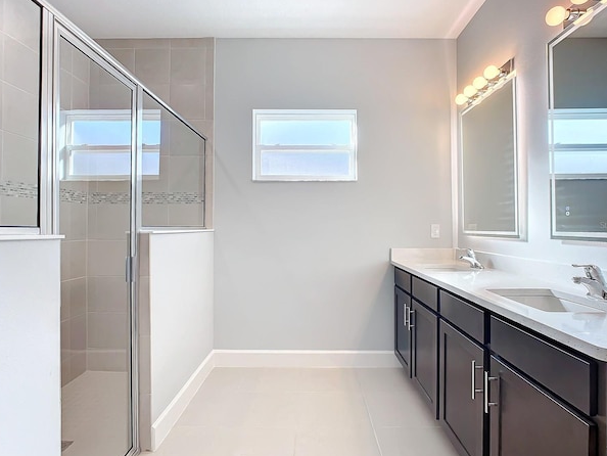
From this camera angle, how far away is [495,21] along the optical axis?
7.96 ft

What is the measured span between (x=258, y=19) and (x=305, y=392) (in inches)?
108

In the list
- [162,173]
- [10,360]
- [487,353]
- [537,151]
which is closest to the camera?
[10,360]

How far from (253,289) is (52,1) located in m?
2.51

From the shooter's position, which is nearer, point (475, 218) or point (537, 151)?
point (537, 151)

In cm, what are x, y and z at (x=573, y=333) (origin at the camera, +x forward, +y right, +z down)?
(95, 69, 27)

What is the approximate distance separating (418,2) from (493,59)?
65cm

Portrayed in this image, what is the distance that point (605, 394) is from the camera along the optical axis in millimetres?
855

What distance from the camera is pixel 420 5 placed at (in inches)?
103

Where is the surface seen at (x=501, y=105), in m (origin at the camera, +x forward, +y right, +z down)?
(2.34, 1.24, -0.77)

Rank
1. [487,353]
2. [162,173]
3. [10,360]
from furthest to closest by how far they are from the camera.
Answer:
[162,173], [487,353], [10,360]

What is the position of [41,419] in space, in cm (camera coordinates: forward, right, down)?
(119, -81, 59)

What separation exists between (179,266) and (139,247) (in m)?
0.43

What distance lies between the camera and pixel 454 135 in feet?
10.1

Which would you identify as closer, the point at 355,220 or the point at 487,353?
the point at 487,353

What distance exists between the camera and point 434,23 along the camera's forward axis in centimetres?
285

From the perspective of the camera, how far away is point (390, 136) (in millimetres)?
3110

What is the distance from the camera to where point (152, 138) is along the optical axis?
7.36ft

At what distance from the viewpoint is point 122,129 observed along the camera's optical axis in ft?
6.46

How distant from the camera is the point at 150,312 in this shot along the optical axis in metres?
1.97

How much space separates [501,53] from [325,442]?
2.54 meters

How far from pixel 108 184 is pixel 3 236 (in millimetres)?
865

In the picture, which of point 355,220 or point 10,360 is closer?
point 10,360
